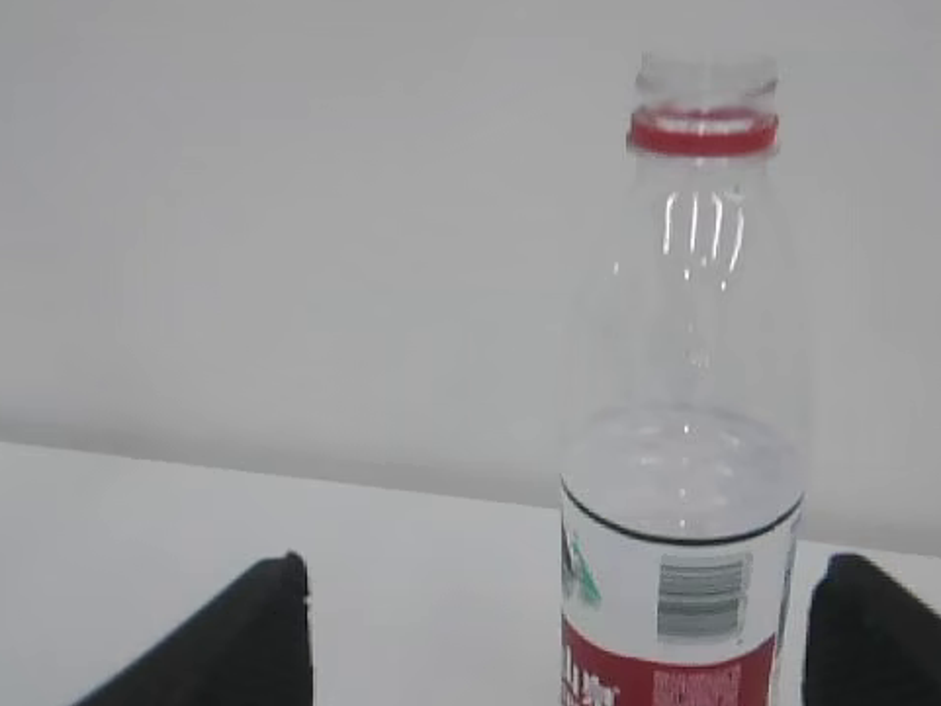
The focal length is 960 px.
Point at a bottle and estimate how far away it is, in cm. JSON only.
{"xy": [685, 366], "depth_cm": 21.6}
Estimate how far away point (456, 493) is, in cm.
49.6
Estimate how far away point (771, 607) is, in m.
0.240
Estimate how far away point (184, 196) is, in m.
0.450
